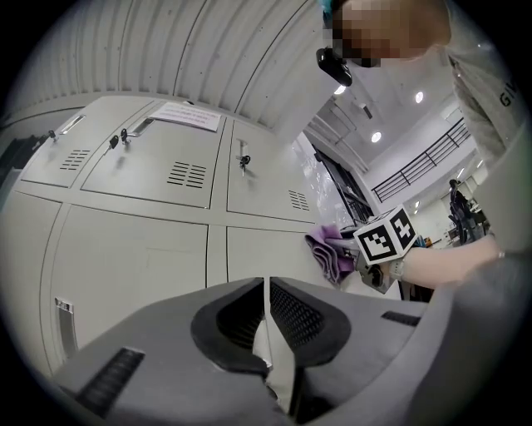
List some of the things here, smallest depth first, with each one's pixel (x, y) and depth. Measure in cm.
white paper sign: [170, 111], 28.0 cm
white metal locker: [273, 185], 34.1 cm

